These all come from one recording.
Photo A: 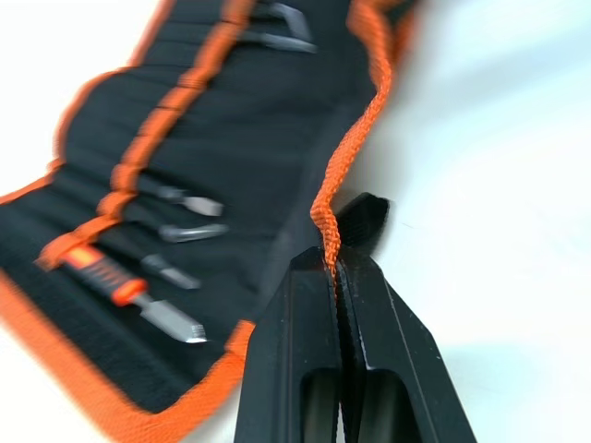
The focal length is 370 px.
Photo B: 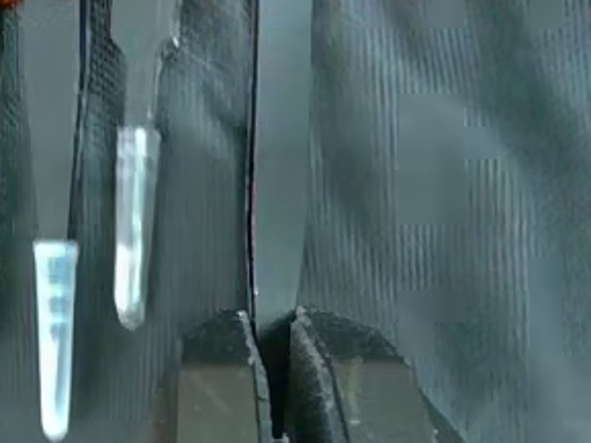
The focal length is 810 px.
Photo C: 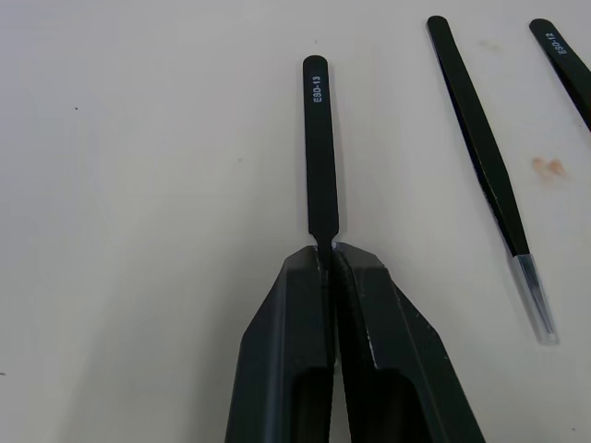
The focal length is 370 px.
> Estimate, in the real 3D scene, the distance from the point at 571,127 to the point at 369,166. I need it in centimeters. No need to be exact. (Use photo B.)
3 cm.
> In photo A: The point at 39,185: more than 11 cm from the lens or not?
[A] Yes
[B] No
A
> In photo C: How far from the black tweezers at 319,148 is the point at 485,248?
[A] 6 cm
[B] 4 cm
A
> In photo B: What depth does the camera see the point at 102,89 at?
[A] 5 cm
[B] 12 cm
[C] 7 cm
B
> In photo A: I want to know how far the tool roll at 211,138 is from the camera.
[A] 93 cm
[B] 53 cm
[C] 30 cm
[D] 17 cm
D
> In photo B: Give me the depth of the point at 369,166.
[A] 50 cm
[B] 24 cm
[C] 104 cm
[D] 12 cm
D
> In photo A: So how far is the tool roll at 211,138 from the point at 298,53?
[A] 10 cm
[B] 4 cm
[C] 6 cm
C
